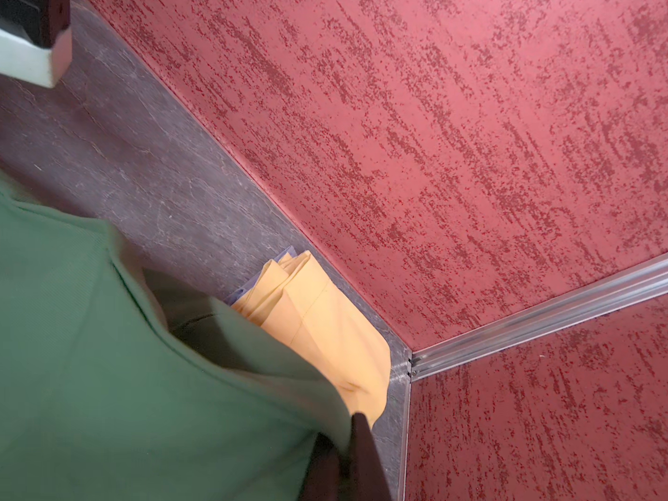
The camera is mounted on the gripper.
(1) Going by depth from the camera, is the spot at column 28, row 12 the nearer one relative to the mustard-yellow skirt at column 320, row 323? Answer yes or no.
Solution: Yes.
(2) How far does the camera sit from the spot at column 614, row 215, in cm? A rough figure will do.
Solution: Somewhere near 42 centimeters.
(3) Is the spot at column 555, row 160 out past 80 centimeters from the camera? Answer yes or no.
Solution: No.
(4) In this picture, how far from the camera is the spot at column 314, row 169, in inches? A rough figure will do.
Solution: Somewhere near 19 inches.
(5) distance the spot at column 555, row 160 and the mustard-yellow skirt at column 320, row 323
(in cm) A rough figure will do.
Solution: It comes to 35 centimeters.
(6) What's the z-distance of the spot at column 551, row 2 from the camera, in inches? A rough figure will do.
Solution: It's about 13 inches away.
